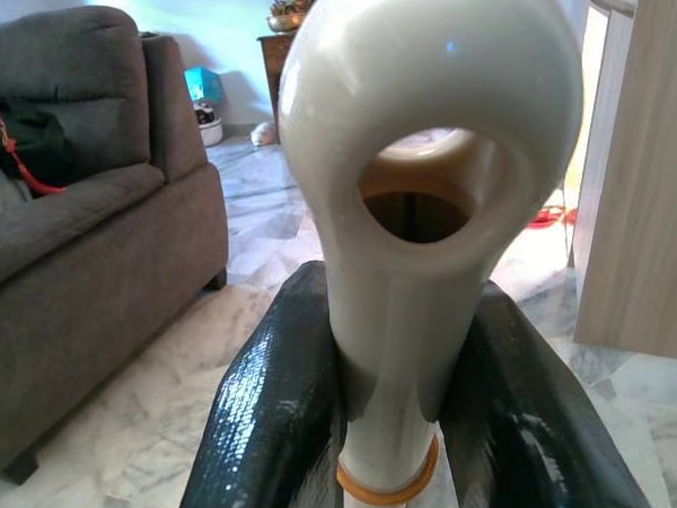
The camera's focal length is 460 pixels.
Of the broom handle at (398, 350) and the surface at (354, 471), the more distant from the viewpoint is the surface at (354, 471).
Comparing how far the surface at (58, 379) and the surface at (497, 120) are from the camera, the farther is the surface at (58, 379).
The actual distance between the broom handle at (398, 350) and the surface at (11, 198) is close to 129 centimeters.
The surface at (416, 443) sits 9 centimeters from the camera.
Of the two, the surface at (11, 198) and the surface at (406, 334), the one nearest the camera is the surface at (406, 334).
